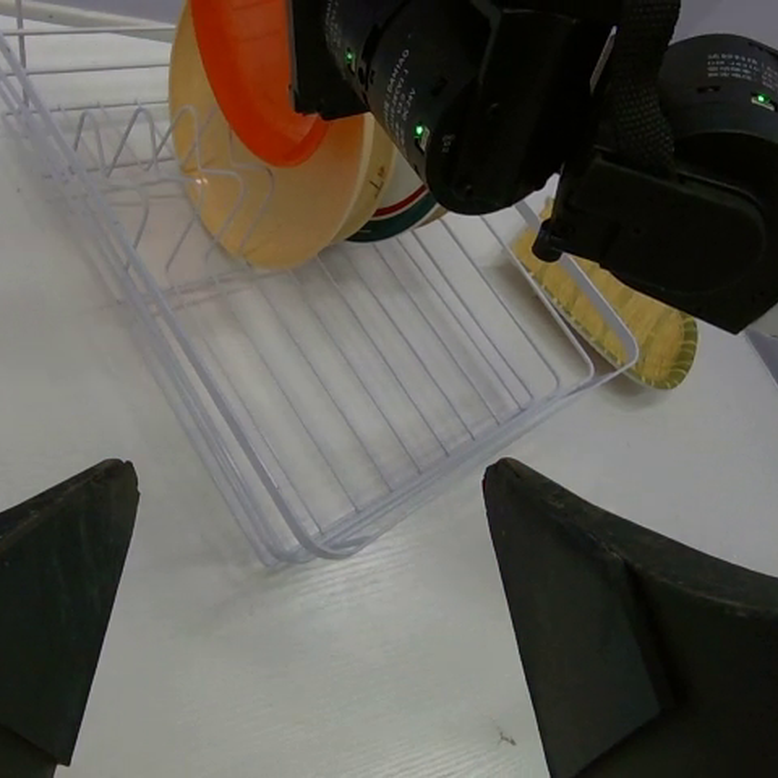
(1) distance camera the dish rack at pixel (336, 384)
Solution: 0.471 metres.
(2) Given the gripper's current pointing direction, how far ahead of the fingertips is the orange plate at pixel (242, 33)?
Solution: 0.338 metres.
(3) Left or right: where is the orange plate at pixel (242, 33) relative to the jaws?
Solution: Left.
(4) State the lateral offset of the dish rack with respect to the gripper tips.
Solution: Right by 0.007 metres.
